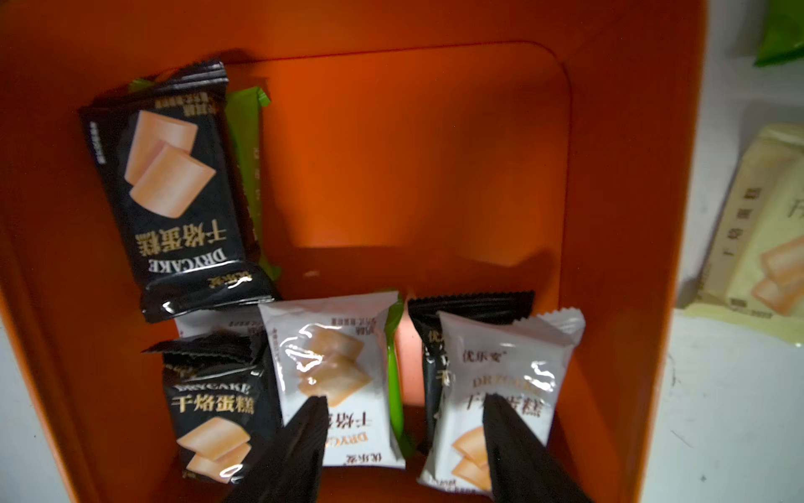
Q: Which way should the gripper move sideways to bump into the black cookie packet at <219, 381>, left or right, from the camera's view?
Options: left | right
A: left
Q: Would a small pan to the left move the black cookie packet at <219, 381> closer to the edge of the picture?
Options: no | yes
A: no
